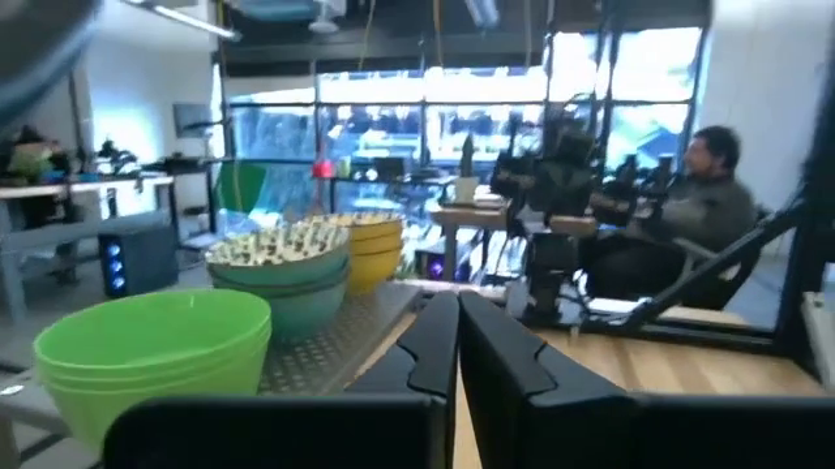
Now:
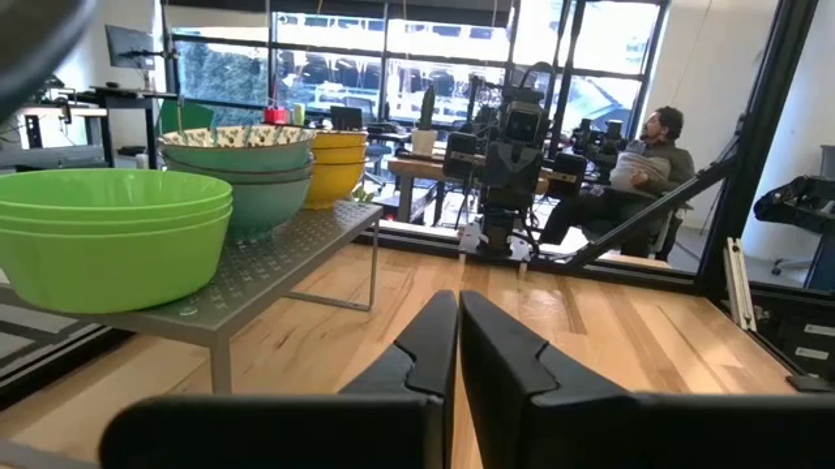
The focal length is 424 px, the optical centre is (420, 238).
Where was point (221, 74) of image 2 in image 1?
[272, 133]
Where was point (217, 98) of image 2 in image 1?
[269, 155]
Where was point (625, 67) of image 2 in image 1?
[669, 93]
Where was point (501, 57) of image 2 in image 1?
[538, 97]
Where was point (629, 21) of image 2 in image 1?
[670, 45]
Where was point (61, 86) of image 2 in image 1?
[135, 160]
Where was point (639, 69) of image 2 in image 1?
[685, 94]
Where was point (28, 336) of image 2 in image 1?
hidden
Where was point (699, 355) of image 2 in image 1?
hidden
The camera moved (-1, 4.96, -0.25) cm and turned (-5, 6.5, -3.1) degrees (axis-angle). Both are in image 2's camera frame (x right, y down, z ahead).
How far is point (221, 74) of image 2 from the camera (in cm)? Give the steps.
In image 1: (272, 133)
Lens distortion: small
Without the rotation = (272, 133) rotated by (5, -6.5, 3.1) degrees = (218, 77)
Parallax in x = 218 - 221 = -3 px, too small to triangulate
Depth ≈ 412.9 cm
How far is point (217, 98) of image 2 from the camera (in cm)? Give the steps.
In image 1: (269, 155)
Lens distortion: small
Without the rotation = (269, 155) rotated by (5, -6.5, 3.1) degrees = (214, 101)
Parallax in x = 214 - 217 = -3 px, too small to triangulate
Depth ≈ 419.4 cm
